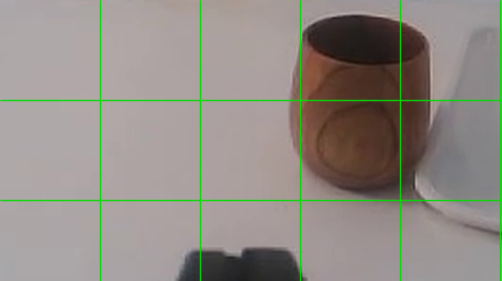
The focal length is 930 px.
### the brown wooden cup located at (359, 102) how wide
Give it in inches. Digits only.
2.4

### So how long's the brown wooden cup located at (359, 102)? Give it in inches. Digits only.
3.4

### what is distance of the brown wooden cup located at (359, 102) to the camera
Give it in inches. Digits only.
15.7

